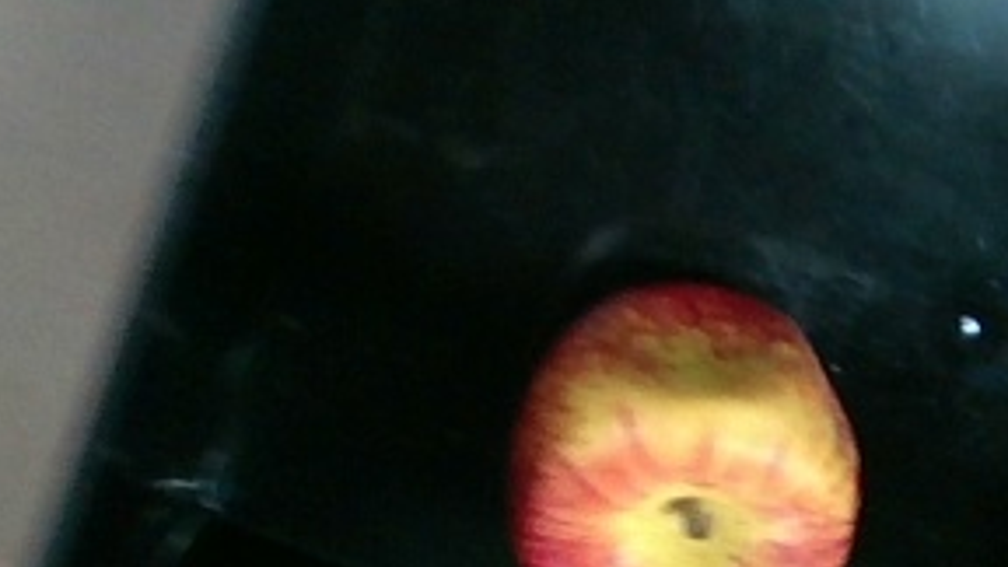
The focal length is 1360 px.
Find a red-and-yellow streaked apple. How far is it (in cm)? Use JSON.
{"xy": [687, 474], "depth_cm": 25.4}
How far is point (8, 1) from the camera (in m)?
0.290
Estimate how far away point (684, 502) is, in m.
0.256
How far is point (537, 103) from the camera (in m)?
0.299
